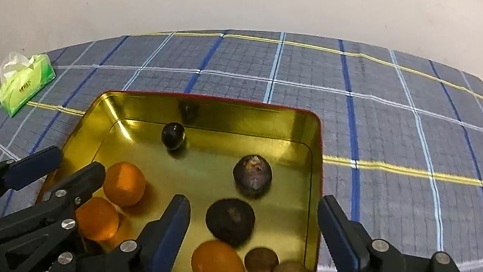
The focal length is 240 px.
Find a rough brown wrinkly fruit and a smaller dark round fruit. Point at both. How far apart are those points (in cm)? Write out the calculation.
Rough brown wrinkly fruit: at (253, 171), depth ≈ 19.5 cm
Smaller dark round fruit: at (230, 217), depth ≈ 16.4 cm
Gap in the image plane ≈ 3.5 cm
Depth gap = 19.5 − 16.4 = 3.1 cm
Distance = √(gap in the image plane² + depth gap²) = √(3.5² + 3.1²) = 4.7 cm
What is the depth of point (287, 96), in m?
0.285
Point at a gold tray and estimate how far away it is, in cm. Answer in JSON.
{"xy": [122, 124], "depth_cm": 25.2}
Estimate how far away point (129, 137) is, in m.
0.243
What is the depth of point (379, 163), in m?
0.223
